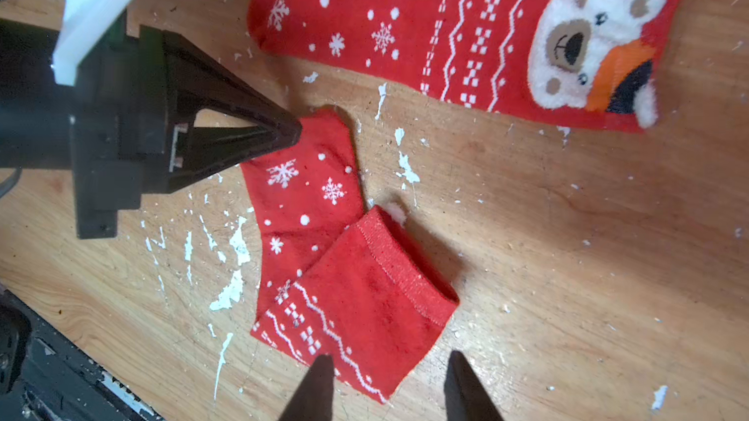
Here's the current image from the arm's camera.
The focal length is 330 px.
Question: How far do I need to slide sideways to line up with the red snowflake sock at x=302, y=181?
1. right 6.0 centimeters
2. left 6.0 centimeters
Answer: 2.

